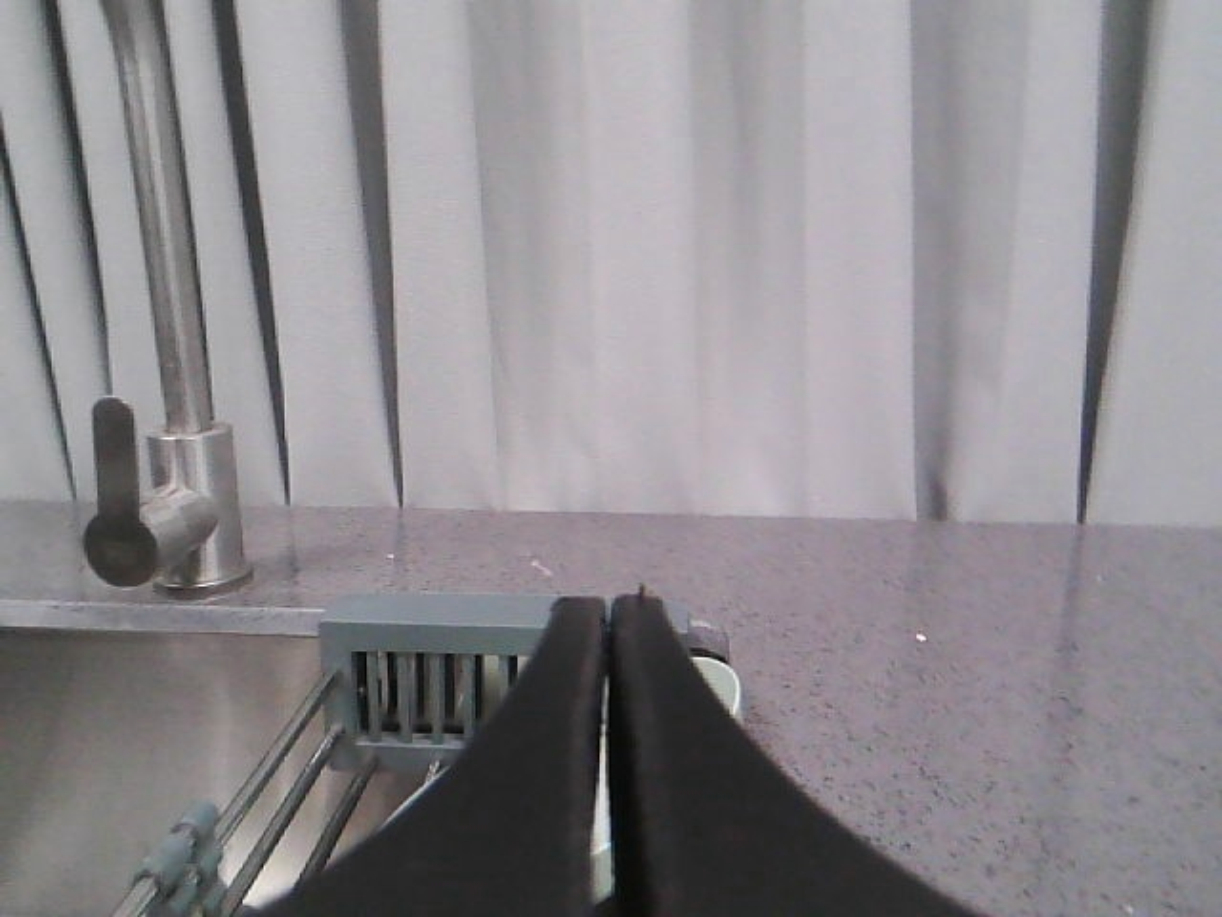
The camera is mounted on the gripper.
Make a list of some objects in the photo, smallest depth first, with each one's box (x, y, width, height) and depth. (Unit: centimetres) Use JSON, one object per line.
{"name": "metal faucet", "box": [84, 0, 166, 596], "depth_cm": 49.2}
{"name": "gray dish rack", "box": [113, 594, 613, 323], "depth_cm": 50.0}
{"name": "metal sink", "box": [0, 630, 414, 287], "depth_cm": 52.5}
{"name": "white curtain", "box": [0, 0, 1222, 523], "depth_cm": 61.3}

